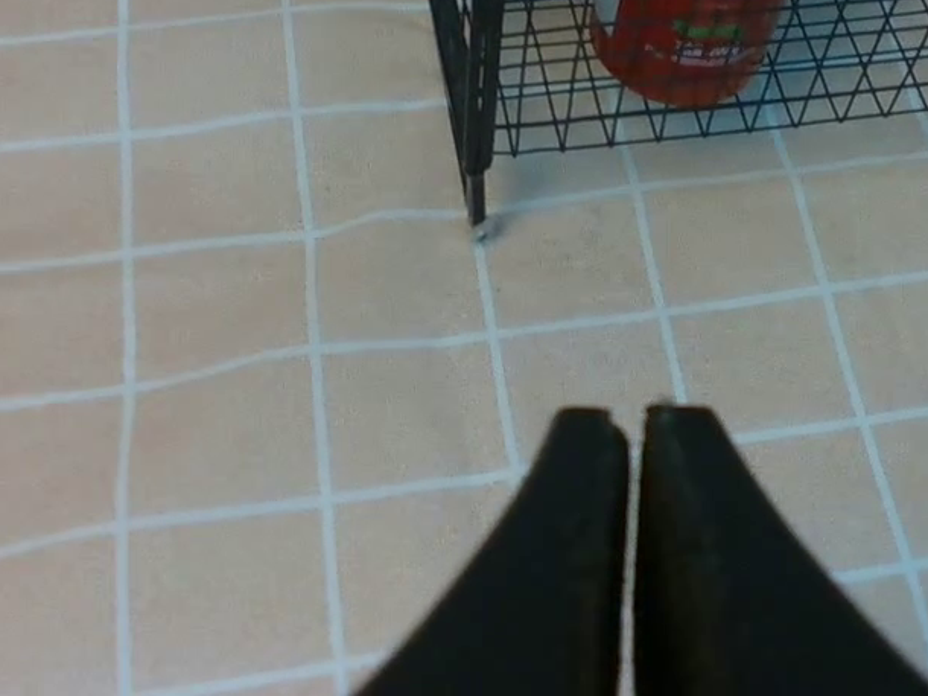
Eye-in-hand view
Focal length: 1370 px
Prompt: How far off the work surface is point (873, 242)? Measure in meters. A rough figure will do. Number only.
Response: 0.00

